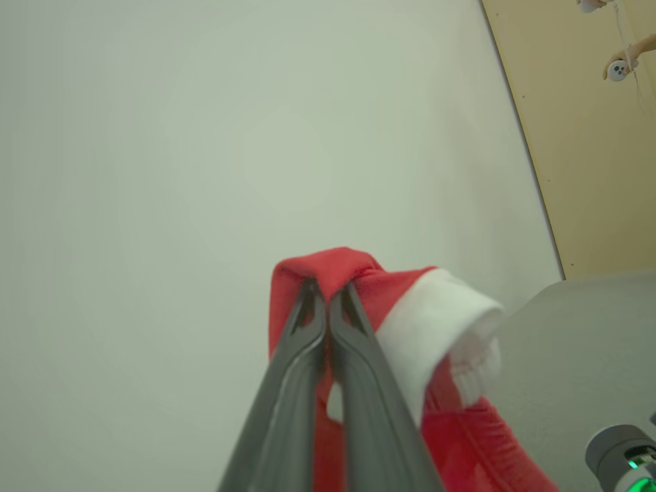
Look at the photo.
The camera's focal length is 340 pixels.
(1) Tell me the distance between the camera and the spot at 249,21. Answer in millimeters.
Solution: Around 753 millimetres
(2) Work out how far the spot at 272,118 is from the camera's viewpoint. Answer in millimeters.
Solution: Around 766 millimetres
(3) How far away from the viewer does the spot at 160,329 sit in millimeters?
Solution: Around 663 millimetres
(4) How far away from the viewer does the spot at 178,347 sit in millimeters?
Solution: Around 673 millimetres
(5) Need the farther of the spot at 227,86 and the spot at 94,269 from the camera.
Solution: The spot at 227,86
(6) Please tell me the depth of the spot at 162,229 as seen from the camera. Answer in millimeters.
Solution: Around 697 millimetres
